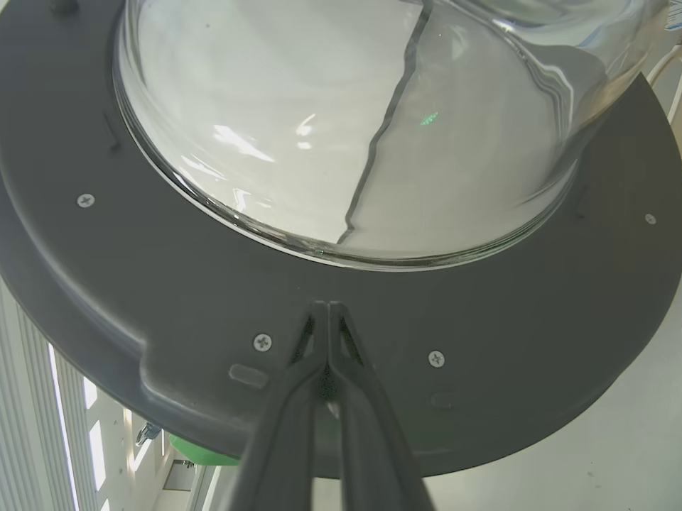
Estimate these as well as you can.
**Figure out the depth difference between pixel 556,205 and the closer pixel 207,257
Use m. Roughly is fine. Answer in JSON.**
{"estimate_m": 0.03}

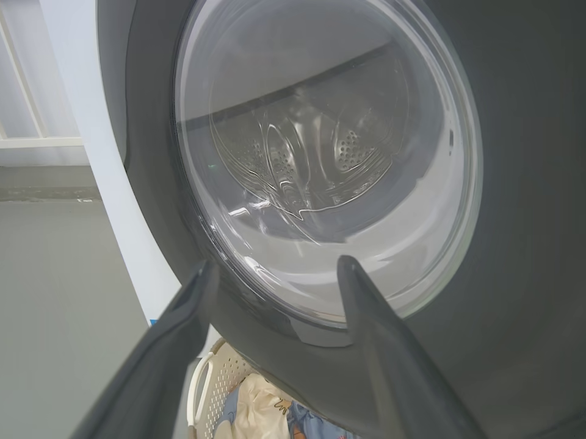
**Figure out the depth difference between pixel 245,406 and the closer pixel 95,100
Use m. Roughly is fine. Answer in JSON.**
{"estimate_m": 0.13}

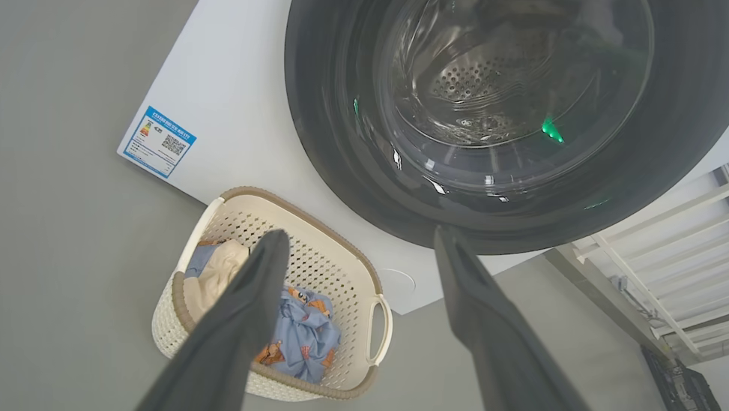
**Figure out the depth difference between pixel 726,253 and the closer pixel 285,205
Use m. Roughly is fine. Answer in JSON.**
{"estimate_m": 0.96}

